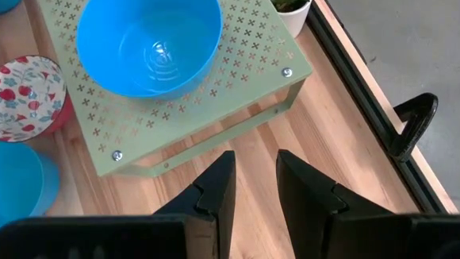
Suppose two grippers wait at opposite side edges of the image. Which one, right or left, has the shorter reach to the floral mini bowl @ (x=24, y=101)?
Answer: left
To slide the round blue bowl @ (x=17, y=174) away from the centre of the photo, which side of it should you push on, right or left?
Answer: right
